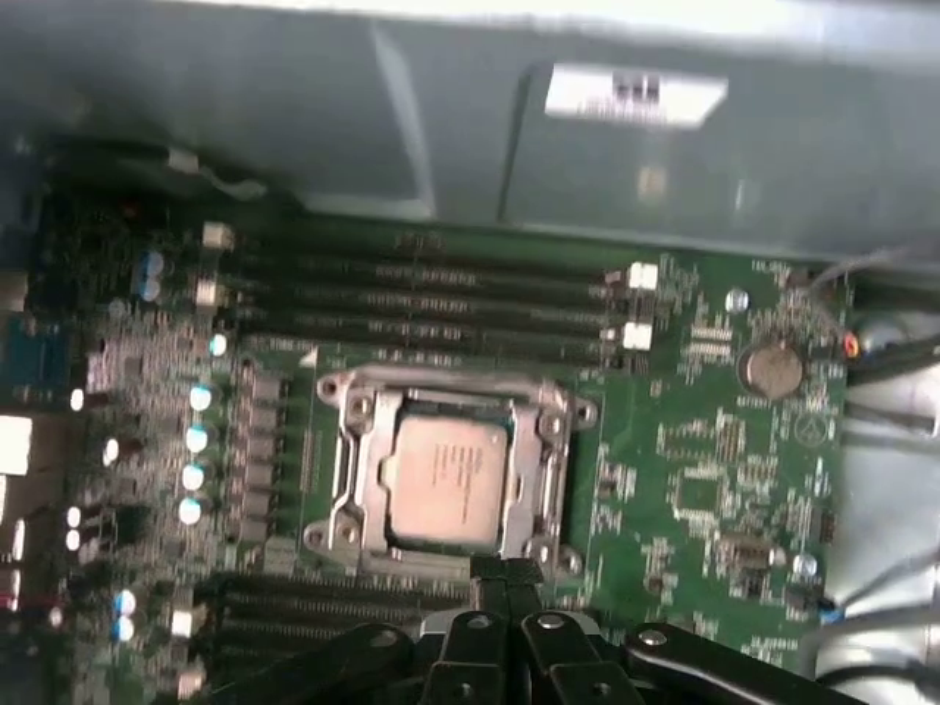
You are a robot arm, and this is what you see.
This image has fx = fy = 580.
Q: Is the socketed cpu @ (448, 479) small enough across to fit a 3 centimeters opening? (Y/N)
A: N
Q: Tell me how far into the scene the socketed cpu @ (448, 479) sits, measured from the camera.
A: Depth: 21.1 centimeters.
